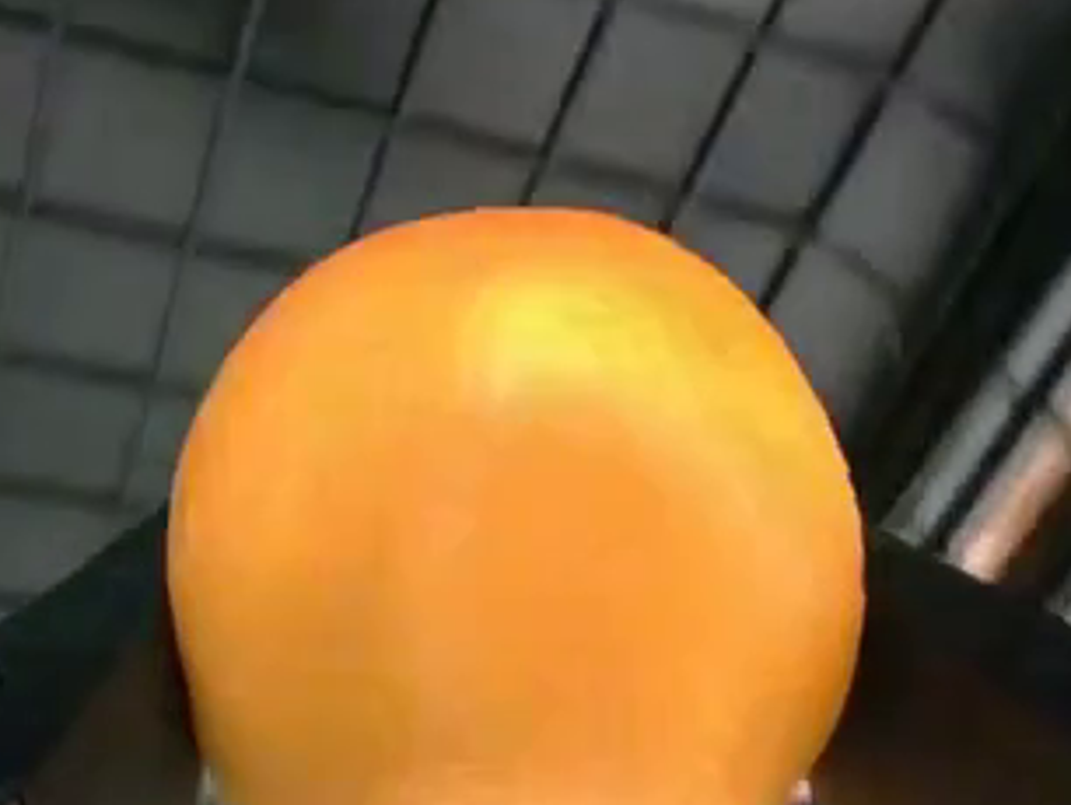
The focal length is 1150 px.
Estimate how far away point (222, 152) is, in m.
0.177
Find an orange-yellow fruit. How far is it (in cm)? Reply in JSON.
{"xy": [516, 537], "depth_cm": 7.2}
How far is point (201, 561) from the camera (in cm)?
7.8
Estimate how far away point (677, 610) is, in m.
0.073
